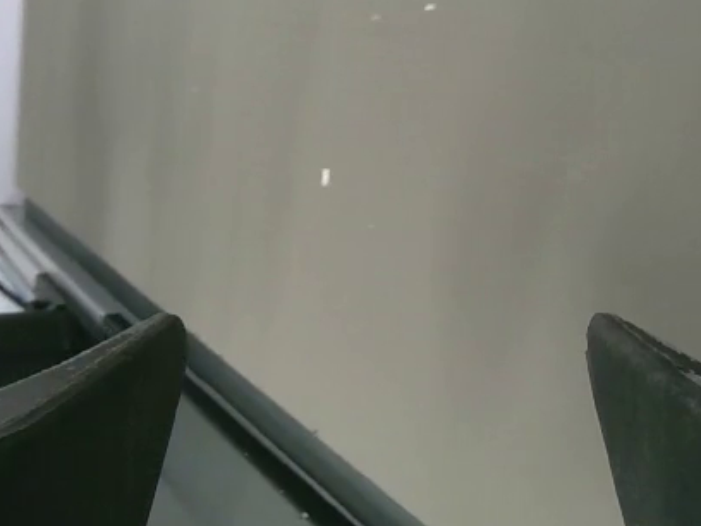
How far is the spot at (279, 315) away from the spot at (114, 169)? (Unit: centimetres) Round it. 24 cm
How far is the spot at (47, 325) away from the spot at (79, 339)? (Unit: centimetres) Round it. 3 cm
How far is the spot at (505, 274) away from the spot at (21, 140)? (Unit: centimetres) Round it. 65 cm
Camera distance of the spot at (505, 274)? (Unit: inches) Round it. 9 in
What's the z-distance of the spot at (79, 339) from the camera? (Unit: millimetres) 553 mm
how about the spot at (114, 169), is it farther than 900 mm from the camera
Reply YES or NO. NO
